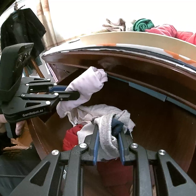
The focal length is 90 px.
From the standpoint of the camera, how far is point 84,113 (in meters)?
0.204

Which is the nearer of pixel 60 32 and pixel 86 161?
pixel 86 161

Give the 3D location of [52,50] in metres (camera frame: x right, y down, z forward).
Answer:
(-0.236, -0.243, 0.384)

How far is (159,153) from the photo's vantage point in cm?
5.3

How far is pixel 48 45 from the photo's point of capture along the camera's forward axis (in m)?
1.210

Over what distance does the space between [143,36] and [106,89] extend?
22.0 cm

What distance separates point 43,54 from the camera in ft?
1.407

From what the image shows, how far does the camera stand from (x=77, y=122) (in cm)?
20.5

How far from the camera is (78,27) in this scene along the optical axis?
725mm

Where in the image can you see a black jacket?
(22, 28)

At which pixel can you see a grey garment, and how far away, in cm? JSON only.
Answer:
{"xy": [108, 136], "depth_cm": 8.7}

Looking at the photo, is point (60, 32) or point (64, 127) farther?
point (60, 32)

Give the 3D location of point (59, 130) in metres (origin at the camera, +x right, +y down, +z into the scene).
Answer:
(-0.103, 0.084, 0.223)

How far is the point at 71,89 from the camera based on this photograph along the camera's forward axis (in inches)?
6.86

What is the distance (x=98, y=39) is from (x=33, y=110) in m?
0.163

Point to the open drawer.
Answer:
(159, 120)

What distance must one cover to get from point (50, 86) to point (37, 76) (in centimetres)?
140.7

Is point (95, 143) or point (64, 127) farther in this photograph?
point (64, 127)

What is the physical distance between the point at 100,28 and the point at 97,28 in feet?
0.097

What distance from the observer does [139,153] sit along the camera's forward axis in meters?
0.059
